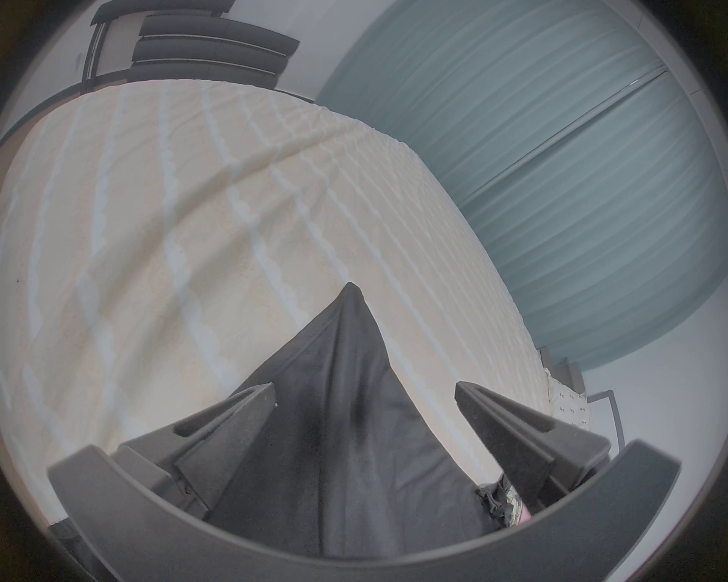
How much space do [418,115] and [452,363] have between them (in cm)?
158.8

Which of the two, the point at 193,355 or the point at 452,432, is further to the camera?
the point at 452,432

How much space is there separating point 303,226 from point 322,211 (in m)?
0.048

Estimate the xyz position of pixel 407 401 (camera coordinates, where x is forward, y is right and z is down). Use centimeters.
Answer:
(19.6, 4.9, 12.1)

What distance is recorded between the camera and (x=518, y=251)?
3.510 feet

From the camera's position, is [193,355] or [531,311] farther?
[531,311]

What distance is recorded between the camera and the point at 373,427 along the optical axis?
0.521 feet

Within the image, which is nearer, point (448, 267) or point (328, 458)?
point (328, 458)

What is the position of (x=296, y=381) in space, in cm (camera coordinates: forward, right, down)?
(14.2, -5.2, 7.1)

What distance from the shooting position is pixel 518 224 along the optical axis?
1.009 meters

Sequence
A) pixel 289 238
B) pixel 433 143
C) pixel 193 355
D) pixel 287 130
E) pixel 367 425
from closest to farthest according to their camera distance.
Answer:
pixel 193 355
pixel 367 425
pixel 289 238
pixel 287 130
pixel 433 143

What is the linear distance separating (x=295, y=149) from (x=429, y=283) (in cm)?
33.1

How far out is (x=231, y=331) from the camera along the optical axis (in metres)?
0.131

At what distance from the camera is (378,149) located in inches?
21.95

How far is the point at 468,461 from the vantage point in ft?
0.727

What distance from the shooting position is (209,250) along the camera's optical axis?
0.139 metres

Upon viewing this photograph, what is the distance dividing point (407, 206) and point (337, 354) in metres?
0.406

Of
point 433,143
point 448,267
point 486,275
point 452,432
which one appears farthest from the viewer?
point 433,143

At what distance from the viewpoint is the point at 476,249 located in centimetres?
77.9

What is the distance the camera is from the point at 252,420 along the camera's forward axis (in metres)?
0.069

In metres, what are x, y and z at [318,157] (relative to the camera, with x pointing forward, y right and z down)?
(0.307, -0.080, -0.240)

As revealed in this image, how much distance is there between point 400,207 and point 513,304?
2.933 feet

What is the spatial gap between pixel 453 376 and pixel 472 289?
0.307 m
